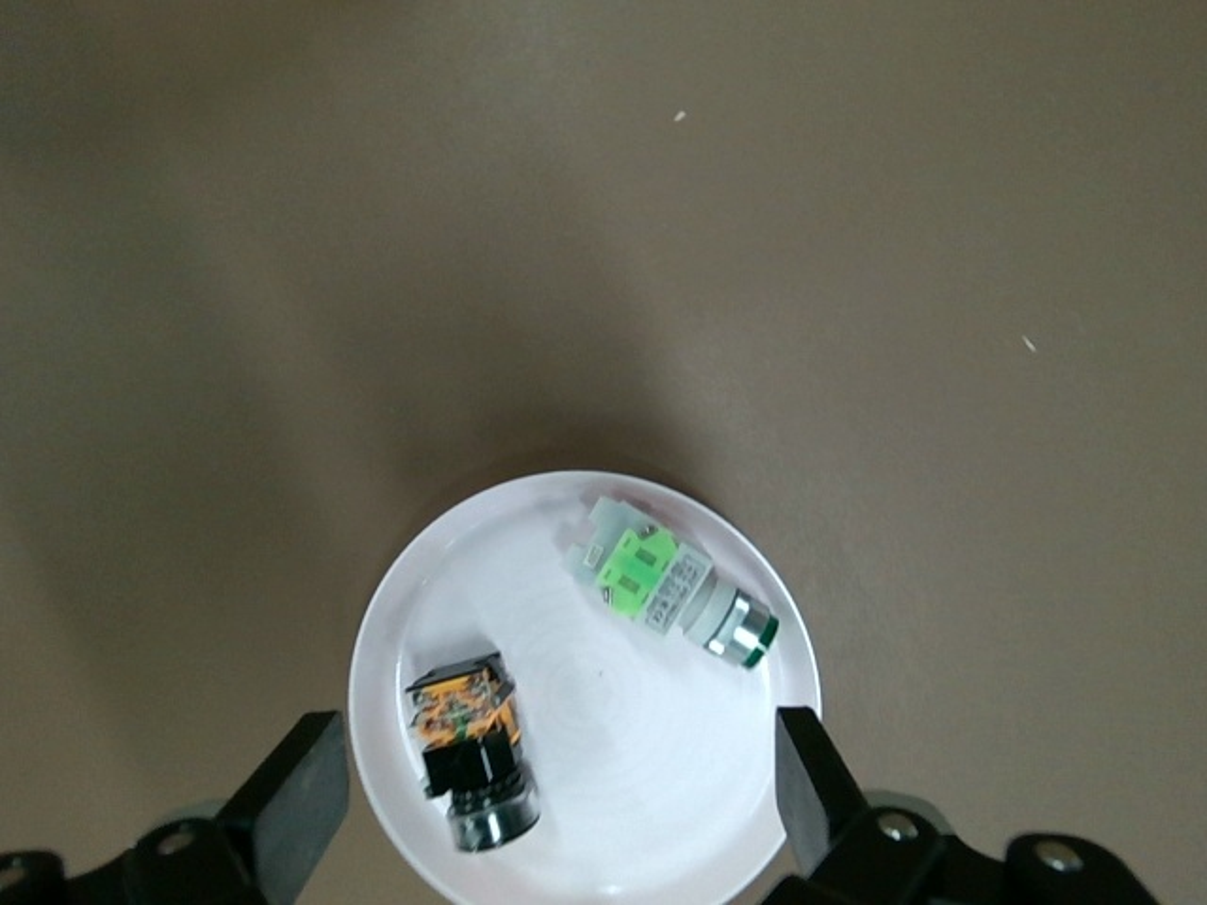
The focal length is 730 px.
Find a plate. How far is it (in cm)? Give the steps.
Pixel: (647, 734)
Edge pixels: (349, 688), (817, 688)
Span in pixels = 817 - 349 = 468 px
True span ~ 18.4 cm
Distance = focal length * true span / span in pixels = 730 * 18.4 / 468 = 28.7 cm
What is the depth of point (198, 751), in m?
0.306
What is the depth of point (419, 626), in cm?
29.2
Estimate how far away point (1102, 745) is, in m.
0.283
